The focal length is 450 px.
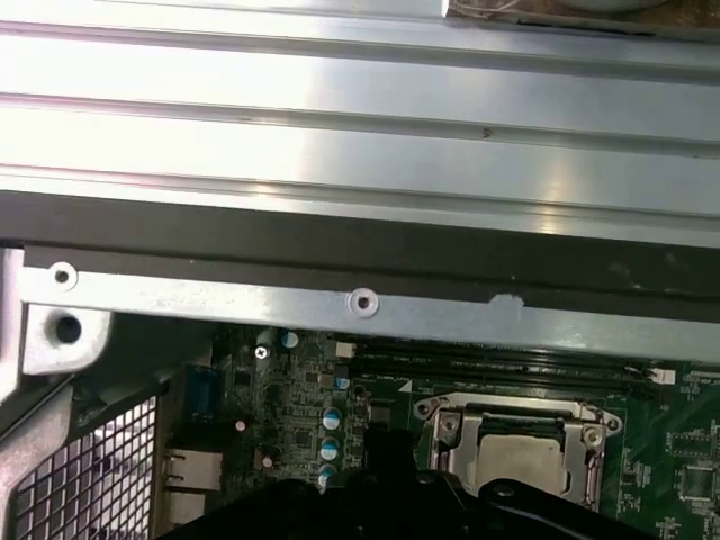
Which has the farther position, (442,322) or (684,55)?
(684,55)

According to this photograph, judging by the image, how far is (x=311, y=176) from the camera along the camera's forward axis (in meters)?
0.248

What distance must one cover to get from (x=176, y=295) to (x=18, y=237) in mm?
28

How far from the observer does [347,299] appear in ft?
0.236

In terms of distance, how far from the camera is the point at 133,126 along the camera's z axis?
0.810 feet

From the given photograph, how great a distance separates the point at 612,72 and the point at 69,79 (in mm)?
301

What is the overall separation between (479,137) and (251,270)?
21.0 cm

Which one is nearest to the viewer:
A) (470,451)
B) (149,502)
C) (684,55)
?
(149,502)

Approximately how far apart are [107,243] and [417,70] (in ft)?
0.715

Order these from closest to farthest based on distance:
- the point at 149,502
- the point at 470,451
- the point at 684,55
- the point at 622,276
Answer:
the point at 622,276, the point at 149,502, the point at 470,451, the point at 684,55

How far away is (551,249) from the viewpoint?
0.070 meters

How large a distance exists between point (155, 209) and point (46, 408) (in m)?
0.051

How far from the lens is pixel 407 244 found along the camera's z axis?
71 mm

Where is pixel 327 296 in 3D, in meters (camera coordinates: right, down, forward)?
(-0.005, 0.003, 0.072)

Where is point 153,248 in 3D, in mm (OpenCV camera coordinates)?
(-33, -4, 72)

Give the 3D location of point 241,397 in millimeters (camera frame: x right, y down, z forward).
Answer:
(-58, 61, 222)

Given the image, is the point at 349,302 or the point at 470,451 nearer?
the point at 349,302

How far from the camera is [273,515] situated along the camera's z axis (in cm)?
9.6

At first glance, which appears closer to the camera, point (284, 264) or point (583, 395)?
point (284, 264)

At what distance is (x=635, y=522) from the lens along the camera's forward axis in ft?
0.721

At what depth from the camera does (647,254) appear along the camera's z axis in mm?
70

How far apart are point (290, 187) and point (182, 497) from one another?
16.2cm

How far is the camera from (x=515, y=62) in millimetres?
245
